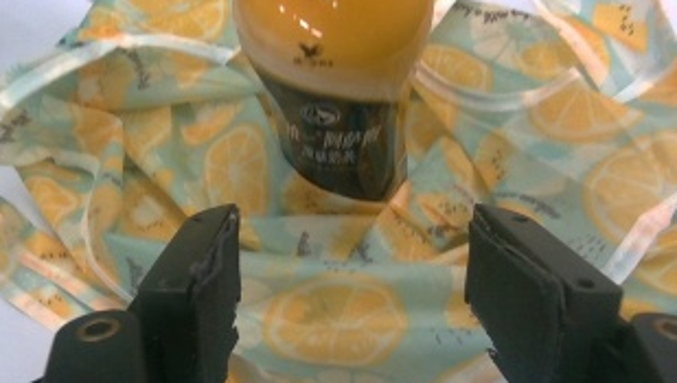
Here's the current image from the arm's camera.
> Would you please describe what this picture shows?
A pair of black gripper jaws is in front of an orange and dark container with pale lettering, which is on a crumpled light green cloth printed with orange slices.
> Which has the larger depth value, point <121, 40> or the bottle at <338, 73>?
point <121, 40>
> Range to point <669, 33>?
212 mm
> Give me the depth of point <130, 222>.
227 mm
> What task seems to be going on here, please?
The gripper seems to be approaching an object to pick it up.
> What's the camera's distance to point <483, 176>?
214 mm
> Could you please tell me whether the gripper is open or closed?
It is open.
